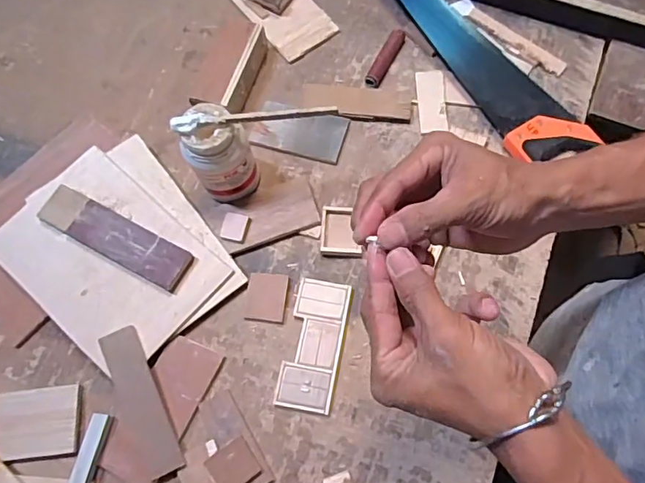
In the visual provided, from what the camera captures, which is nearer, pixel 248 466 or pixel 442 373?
pixel 442 373

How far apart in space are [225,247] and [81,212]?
0.186 m

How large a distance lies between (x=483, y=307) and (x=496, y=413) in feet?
0.194

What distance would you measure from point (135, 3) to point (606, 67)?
2.477ft

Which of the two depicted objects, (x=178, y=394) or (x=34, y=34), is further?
(x=34, y=34)

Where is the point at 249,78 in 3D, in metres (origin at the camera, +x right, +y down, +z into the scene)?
(-0.107, -0.245, 0.777)

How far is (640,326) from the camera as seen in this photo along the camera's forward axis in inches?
13.46

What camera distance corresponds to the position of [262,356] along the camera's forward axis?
645mm

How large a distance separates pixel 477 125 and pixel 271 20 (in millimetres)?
365

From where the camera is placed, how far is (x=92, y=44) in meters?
0.845

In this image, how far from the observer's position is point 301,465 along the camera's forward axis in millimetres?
596

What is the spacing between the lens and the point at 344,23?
2.674 ft

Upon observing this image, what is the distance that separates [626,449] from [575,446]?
9.8 centimetres

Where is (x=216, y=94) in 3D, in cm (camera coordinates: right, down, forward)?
(-14.6, -20.6, 72.7)

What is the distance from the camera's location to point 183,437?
24.02 inches

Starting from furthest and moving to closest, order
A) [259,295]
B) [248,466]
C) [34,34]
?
[34,34], [259,295], [248,466]

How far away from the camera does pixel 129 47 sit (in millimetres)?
840

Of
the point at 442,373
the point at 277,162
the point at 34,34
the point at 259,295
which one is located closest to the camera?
the point at 442,373

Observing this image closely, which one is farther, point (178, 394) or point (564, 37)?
point (564, 37)

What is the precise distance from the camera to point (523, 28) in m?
0.780

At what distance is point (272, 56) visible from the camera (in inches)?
31.33

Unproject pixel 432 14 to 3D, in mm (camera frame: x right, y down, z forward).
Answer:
(169, -346, 769)

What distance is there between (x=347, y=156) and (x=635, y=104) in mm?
431
